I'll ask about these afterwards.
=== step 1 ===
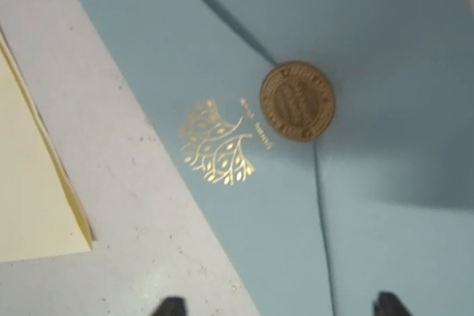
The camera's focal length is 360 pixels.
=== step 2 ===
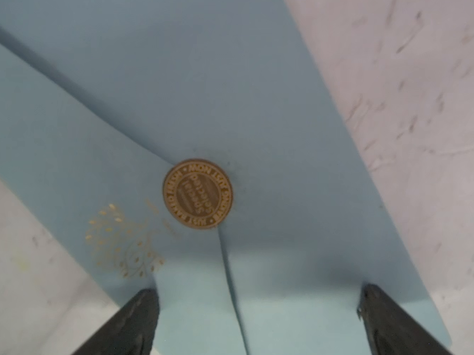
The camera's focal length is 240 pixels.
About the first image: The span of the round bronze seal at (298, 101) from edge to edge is 1.0 inches.
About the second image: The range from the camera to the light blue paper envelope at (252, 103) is 3.2 inches.
